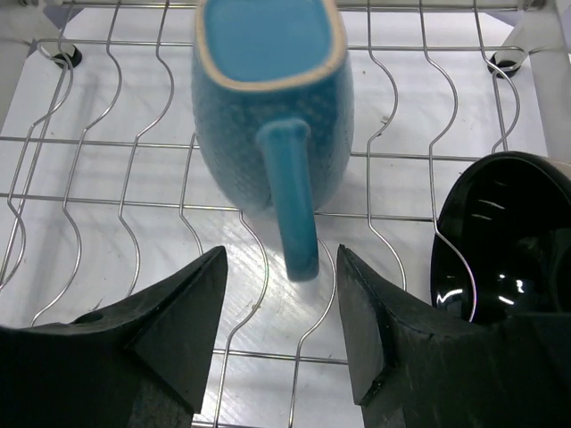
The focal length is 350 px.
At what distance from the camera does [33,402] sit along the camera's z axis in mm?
46

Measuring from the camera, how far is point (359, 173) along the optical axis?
26.8 cm

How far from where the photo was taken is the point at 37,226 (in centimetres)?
26.9

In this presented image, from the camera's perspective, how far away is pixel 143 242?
0.261 m

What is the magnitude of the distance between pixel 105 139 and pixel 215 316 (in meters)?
0.230

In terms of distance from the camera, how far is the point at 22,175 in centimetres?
28.3

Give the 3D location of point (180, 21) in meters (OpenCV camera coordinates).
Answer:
(-0.105, -0.179, 0.325)

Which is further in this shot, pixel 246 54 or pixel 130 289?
pixel 130 289

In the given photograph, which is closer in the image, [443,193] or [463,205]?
[463,205]

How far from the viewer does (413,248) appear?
0.813ft

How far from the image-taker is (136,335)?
0.066 m

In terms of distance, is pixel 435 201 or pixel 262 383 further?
pixel 435 201

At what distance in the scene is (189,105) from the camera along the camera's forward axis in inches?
11.66

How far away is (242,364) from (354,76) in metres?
0.241

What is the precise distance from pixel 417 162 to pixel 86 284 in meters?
0.262

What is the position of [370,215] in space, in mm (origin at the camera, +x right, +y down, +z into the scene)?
(57, 2, 255)

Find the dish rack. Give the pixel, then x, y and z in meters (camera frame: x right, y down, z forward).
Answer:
(107, 160), at (-0.151, -0.042, 0.284)

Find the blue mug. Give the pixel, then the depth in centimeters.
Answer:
(272,89), 10.8 centimeters

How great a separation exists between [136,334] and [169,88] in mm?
281

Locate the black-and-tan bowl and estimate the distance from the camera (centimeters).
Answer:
[500,241], 17.4 centimeters
